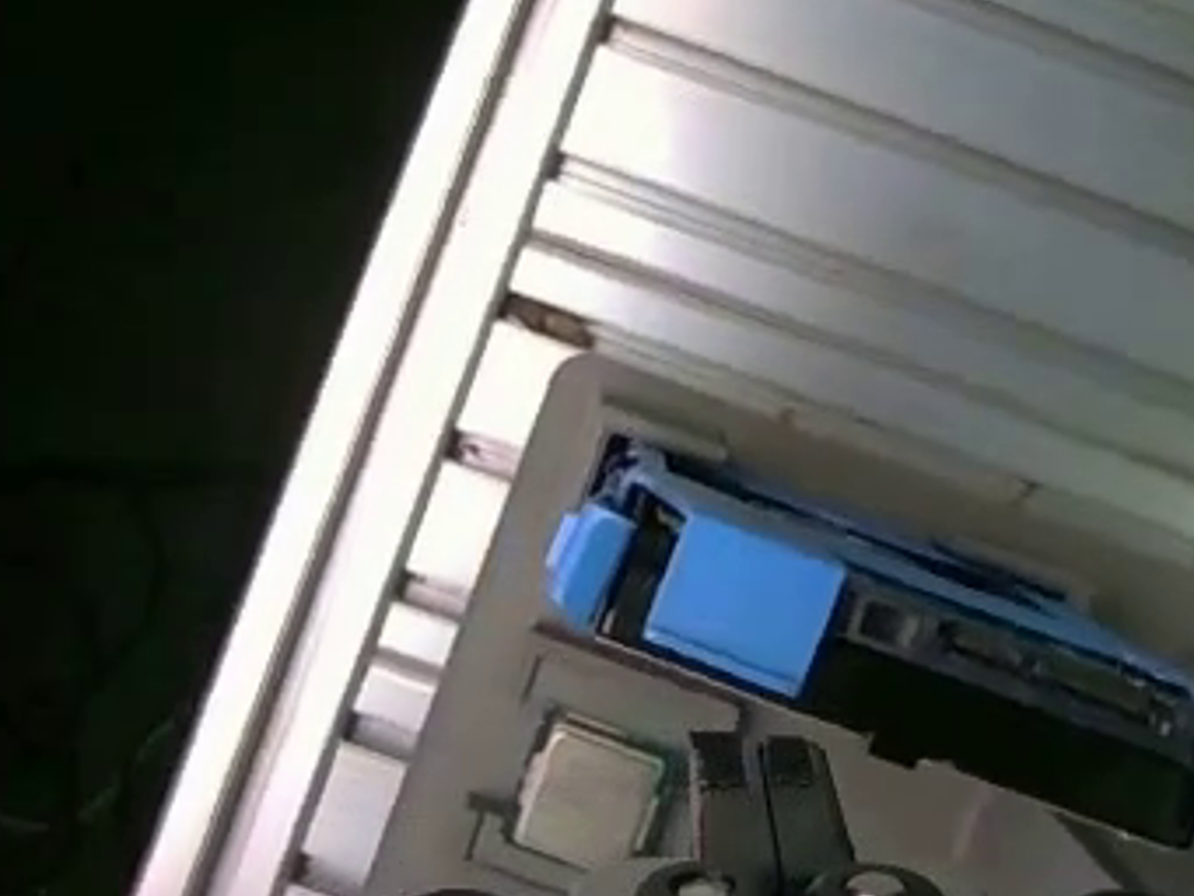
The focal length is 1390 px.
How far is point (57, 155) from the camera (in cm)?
118.9
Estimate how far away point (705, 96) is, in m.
0.377
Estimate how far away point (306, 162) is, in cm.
119.5
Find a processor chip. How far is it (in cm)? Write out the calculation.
Pixel: (589, 803)
Edges: (523, 777), (653, 820)
Span in pixels = √((653 - 523)² + (820 - 777)²) = 137 px
True span ≈ 3.5 cm
Depth = focal length · true span / span in pixels = 1390 · 3.5 / 137 = 35.5 cm
